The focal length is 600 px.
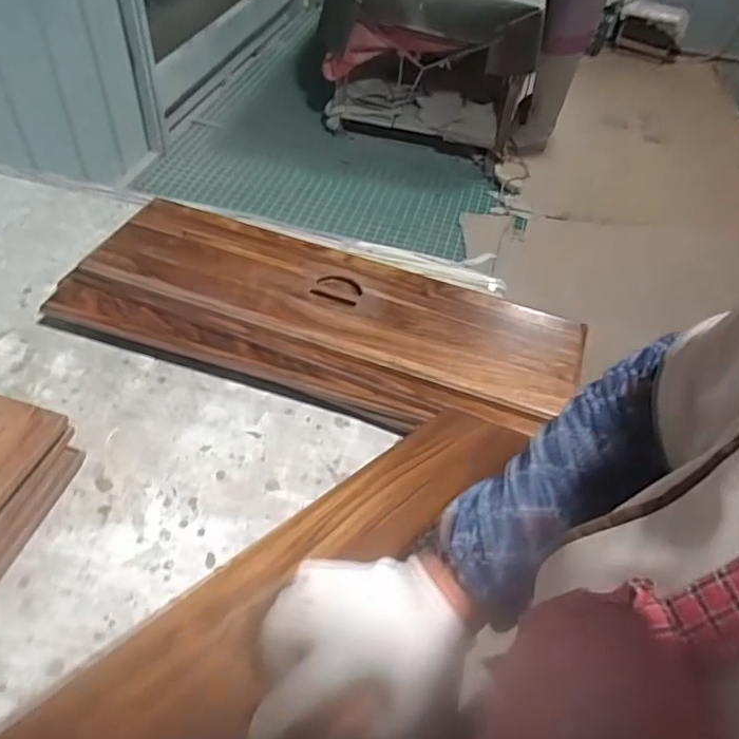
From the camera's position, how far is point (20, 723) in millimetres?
371

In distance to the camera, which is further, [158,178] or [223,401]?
[158,178]

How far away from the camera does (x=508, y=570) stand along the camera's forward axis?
1.229ft

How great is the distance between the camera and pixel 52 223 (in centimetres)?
94.2

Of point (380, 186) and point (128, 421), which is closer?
point (128, 421)

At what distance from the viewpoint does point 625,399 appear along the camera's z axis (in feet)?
1.296

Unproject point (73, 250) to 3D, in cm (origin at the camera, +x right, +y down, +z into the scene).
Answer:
(-44.5, -17.8, 90.0)

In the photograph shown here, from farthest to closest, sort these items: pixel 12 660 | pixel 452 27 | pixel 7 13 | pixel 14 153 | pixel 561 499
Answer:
pixel 452 27
pixel 14 153
pixel 7 13
pixel 12 660
pixel 561 499

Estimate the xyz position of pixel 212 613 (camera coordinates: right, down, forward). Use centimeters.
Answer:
(-11.6, 18.1, 43.9)

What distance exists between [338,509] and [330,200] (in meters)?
1.943

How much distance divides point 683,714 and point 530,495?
19.8 centimetres

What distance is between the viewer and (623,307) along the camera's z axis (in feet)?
7.763

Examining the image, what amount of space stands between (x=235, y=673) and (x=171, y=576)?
0.731 ft

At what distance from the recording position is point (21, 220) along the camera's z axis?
94.2 centimetres

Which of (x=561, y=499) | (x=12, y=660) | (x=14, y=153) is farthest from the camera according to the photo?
(x=14, y=153)

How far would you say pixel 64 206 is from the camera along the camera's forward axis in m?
0.970

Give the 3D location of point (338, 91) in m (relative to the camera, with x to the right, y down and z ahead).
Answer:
(-0.133, -1.188, 2.562)

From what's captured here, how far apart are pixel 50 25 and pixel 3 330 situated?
135.7cm

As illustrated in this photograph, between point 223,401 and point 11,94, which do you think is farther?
point 11,94

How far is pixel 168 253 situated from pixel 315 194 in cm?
160.1

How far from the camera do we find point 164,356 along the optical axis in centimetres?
77.6

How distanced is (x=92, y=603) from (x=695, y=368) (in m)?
0.558

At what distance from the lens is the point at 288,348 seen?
2.389ft
